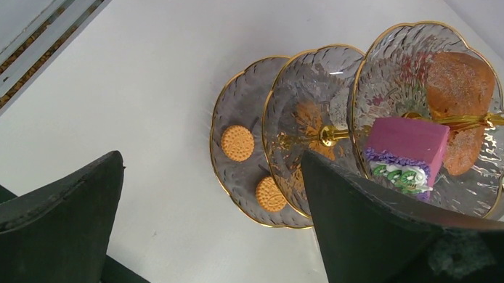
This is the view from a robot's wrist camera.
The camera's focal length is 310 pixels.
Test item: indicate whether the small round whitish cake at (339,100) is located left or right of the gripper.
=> right
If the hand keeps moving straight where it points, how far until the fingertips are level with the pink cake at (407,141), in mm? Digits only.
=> 40
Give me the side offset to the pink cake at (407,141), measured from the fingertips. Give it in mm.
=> 131 right
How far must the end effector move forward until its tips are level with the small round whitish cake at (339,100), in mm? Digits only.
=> 108
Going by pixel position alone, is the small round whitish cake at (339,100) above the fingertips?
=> yes
